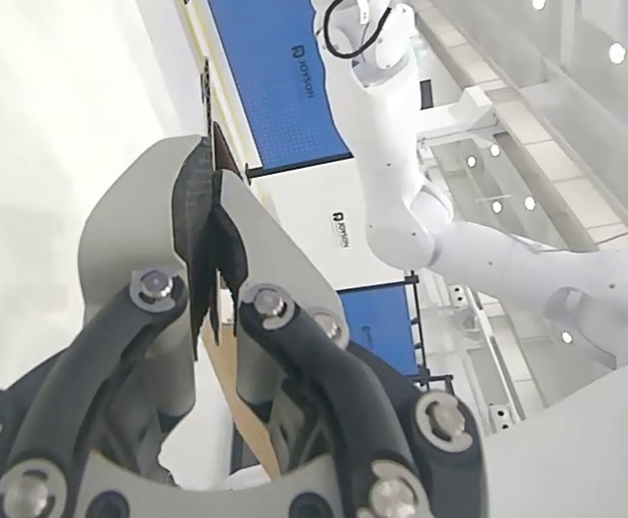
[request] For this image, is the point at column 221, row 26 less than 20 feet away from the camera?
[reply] yes
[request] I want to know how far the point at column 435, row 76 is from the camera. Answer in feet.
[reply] 24.3
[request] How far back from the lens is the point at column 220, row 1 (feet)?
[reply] 9.3
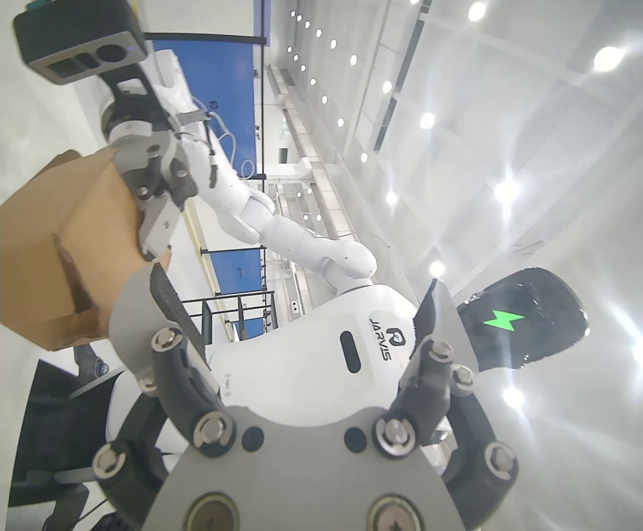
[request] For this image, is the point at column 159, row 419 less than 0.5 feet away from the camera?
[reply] yes
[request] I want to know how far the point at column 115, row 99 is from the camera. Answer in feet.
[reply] 0.6
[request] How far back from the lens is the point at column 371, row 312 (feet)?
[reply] 1.4
